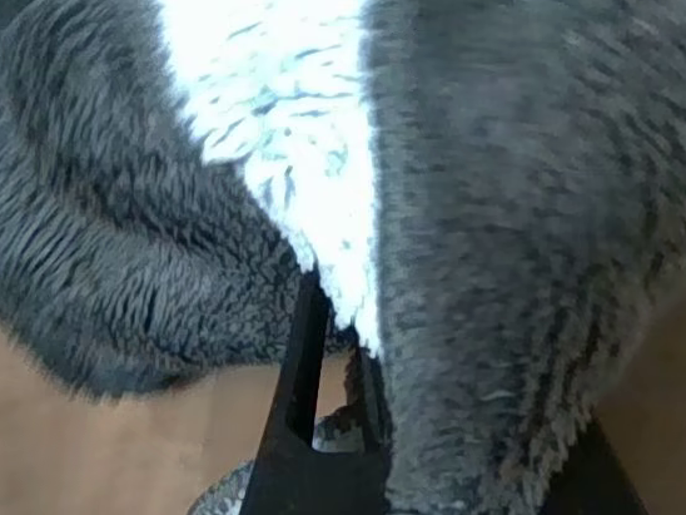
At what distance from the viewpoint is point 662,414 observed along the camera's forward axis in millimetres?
141

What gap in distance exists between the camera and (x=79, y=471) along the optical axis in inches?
7.94

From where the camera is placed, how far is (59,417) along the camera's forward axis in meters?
0.20

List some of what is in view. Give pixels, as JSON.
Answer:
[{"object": "cloth", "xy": [512, 90]}]

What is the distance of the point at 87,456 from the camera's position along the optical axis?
19.8cm

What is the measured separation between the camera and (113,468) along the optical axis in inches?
7.75

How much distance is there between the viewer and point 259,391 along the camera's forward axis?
0.17 metres

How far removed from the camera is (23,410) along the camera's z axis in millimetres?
200

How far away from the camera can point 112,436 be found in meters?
0.19
